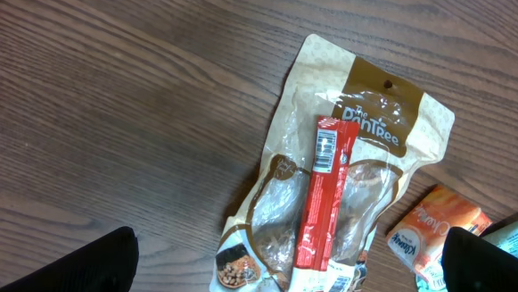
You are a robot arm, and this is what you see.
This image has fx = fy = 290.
To point the jaws dead-on at the red stick pack located at (315,271), how much should they move horizontally and vertically in the tool frame, in cm? A rough figure will do.
It needs 3 centimeters to the right and 13 centimeters down.
Side offset from my fingertips to the cream-and-brown snack bag located at (339,87), in cm? A rough figure will do.
Looks like 4 centimeters to the right.
Is the target, the small orange packet located at (443,211), left or right of where the fingers are?
I'd say right.
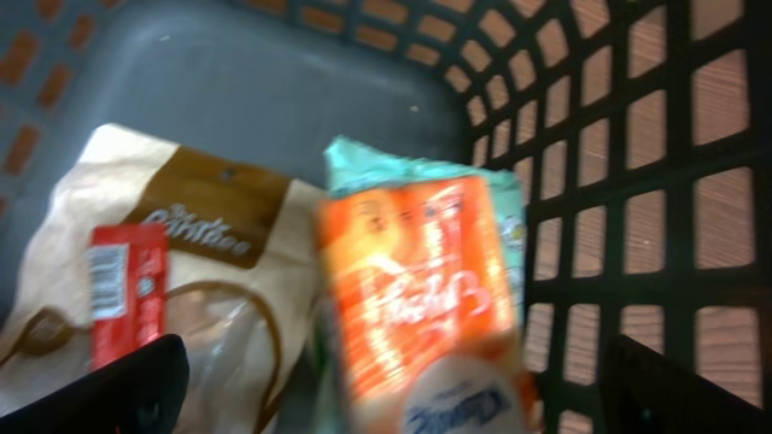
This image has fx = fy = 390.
Side offset from my fingertips to the beige-and-brown Pantree snack bag located at (234,210), in cm? A rough figure will do.
Looks like 8 centimeters to the left.
Is the target, the red stick pack located at (127,252), left or right of where the fingers are?
I'd say left.
